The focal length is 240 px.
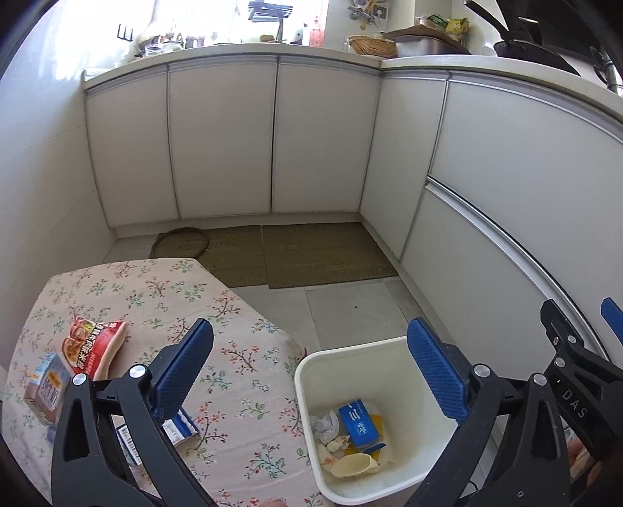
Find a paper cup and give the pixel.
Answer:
(354, 466)

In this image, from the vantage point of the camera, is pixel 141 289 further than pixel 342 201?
No

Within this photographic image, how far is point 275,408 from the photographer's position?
0.25 metres

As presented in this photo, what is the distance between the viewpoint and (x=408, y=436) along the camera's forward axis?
348 mm

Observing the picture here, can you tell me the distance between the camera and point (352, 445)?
376mm

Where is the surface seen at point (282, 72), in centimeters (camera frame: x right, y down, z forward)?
(-10.0, -64.1, 66.3)

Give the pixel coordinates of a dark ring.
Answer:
(181, 244)

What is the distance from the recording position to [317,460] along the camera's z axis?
19.7 centimetres

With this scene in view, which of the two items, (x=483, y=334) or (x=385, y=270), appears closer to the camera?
(x=483, y=334)

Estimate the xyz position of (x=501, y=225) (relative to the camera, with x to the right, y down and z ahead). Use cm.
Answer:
(39.8, -6.3, 38.5)

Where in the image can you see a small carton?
(49, 386)

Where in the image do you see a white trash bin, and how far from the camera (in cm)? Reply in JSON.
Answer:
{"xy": [388, 377], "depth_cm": 40.5}

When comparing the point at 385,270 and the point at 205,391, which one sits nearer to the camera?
the point at 205,391

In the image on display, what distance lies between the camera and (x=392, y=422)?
1.348ft

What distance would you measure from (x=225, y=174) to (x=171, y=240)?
37.8cm

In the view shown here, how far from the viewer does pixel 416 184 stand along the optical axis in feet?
2.20

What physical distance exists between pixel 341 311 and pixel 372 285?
0.560 feet

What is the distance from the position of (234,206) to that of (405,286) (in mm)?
746

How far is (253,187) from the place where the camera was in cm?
91.9

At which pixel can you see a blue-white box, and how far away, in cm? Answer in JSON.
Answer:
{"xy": [181, 427], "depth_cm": 19.3}

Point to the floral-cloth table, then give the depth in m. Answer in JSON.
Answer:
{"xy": [156, 289], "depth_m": 0.370}

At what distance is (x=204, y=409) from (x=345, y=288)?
63.2 cm

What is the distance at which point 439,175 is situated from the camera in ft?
1.84
